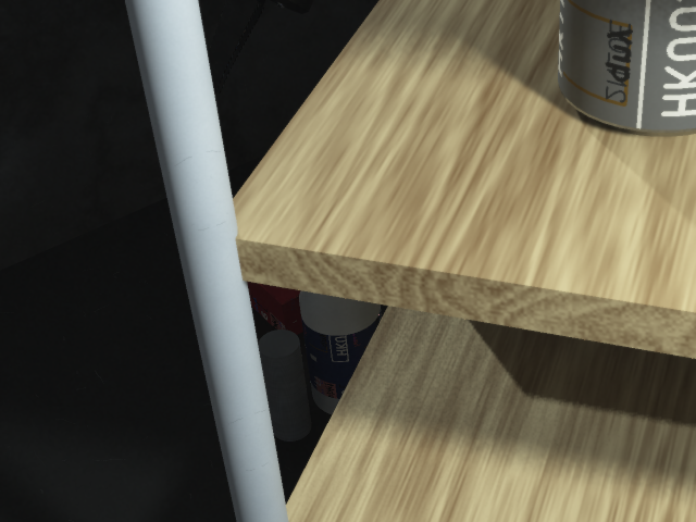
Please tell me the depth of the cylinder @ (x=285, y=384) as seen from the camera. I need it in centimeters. It's roughly 67.9 centimeters from the lens.
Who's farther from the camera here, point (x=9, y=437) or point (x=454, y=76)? The farther one is point (x=9, y=437).
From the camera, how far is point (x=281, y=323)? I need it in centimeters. Around 77.4 centimeters.
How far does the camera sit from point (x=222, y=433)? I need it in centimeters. Maybe 40.2 centimeters.
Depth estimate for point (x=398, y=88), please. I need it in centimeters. Roughly 41.8 centimeters.
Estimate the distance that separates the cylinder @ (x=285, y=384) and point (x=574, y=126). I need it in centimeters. Around 33.0 centimeters, point to point.
